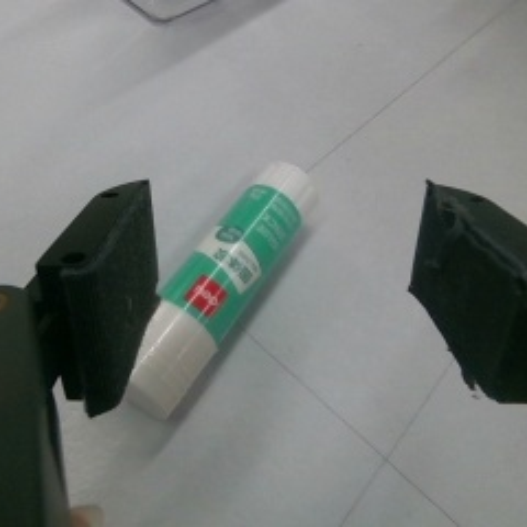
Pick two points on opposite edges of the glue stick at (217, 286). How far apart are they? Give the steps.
True size ≈ 2.4 cm
Endpoints: (182, 262), (245, 306)
Apparent size = √((245 − 182)² + (306 − 262)²) = 77 px
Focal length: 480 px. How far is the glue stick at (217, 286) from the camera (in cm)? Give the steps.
Depth = focal length × true size ÷ apparent size = 480 × 2.4 ÷ 77 = 15.0 cm
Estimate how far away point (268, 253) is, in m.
0.159
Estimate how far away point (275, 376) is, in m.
0.159
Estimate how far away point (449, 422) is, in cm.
15.9
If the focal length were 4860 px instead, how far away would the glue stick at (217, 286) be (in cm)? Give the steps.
Depth = focal length × true size ÷ apparent size = 4860 × 2.4 ÷ 77 = 151.5 cm
